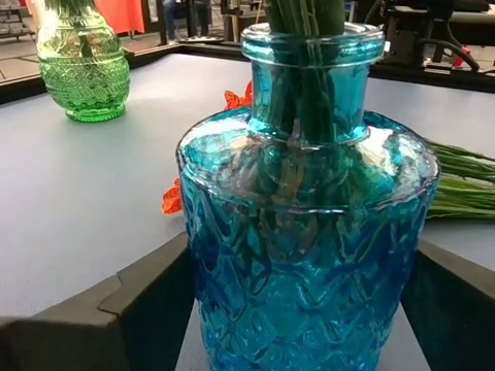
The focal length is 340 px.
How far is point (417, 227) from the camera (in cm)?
8.0
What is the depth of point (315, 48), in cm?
6.8
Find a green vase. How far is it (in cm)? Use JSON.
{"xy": [85, 70], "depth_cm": 28.8}
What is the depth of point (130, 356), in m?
0.064
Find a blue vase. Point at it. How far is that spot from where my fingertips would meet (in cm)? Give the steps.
Where the fingertips would meet: at (296, 247), depth ≈ 11.0 cm
Blue vase: at (309, 174), depth ≈ 7.3 cm
Forward = object depth − fingertip depth = 7.3 − 11.0 = -3.7 cm
Right of the fingertips ≈ -0.1 cm
Down from the fingertips ≈ -2.2 cm
Total distance = √(forward² + right² + down²) = √((-3.7)² + (-0.1)² + (-2.2)²) = 4.3 cm
